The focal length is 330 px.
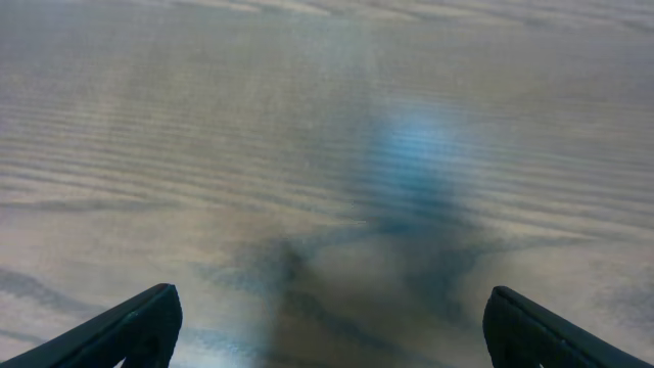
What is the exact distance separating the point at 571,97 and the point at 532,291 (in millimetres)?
148

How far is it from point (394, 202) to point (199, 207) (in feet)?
0.395

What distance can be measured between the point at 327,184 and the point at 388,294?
0.246 feet

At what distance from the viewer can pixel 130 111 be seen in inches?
9.40

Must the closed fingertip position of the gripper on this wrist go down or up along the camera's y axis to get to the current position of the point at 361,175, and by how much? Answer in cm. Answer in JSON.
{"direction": "up", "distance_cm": 4.0}

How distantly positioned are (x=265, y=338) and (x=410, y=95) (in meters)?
0.184

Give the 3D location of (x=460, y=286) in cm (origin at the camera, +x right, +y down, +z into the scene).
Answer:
(7.2, 5.6, 18.1)

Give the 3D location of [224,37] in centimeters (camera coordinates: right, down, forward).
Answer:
(-8.6, -12.1, 27.0)

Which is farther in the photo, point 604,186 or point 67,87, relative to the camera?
point 67,87

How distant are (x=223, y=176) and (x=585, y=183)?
0.229m

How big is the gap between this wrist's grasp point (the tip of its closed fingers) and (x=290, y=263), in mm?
97

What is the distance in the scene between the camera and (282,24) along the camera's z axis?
0.275 m

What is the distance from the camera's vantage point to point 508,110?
0.232 meters

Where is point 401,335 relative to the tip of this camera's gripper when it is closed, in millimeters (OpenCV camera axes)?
(38, 45, 76)

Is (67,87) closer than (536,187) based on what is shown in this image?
No

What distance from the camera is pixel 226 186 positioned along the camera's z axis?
211 mm

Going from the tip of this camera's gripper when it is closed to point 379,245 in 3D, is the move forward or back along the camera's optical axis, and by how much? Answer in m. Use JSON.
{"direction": "forward", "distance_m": 0.097}

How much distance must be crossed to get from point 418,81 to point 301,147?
10.1 cm

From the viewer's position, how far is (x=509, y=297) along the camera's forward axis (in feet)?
0.274

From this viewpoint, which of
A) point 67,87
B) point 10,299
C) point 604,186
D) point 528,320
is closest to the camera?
point 528,320

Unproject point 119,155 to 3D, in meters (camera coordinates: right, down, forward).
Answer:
(-0.142, -0.020, 0.223)

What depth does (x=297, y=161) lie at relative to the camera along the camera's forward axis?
0.715 ft

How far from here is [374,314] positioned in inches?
6.95

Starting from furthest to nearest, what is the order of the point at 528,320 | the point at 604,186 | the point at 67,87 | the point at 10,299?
the point at 67,87, the point at 604,186, the point at 10,299, the point at 528,320

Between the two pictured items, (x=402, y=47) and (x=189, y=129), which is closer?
(x=189, y=129)

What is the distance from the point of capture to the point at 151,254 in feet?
0.634

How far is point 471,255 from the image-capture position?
18.9 cm
